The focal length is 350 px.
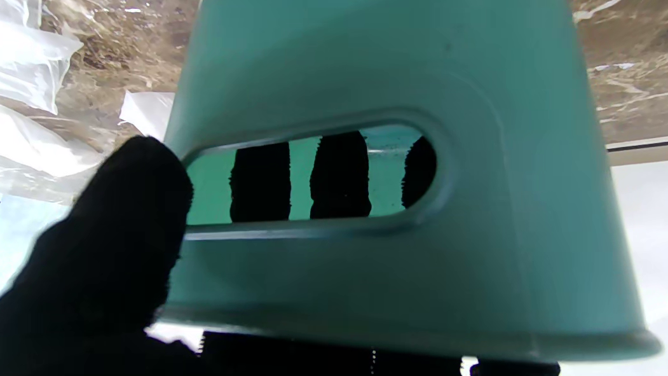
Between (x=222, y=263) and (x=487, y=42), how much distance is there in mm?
90

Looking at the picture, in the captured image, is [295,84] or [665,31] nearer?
[295,84]

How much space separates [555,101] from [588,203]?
25 mm

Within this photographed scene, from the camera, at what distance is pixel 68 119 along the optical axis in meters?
0.317

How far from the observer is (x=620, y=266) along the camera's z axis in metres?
0.078

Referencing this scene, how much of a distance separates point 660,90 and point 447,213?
283 mm

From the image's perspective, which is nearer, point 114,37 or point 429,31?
point 429,31

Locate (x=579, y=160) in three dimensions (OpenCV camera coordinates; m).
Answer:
(0.055, -0.006, 0.082)

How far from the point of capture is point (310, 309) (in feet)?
0.272

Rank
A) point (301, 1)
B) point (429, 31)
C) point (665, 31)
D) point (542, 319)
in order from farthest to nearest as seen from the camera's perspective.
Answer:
1. point (665, 31)
2. point (301, 1)
3. point (429, 31)
4. point (542, 319)

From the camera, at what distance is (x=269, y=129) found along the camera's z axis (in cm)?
10.7

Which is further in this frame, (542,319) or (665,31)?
(665,31)

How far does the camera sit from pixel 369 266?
8.0 cm

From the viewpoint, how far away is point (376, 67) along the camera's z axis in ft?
0.315

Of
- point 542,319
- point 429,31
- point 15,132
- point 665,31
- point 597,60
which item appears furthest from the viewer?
point 15,132

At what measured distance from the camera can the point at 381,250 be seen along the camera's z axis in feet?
0.260

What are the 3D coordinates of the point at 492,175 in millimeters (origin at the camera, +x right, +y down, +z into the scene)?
(34, -3, 78)

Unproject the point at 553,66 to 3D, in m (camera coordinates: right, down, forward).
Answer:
(0.054, -0.030, 0.089)

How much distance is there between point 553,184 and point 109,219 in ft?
0.295

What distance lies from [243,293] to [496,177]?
6.8 cm

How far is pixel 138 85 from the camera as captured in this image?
0.262 metres

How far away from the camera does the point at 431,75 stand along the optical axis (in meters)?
0.089
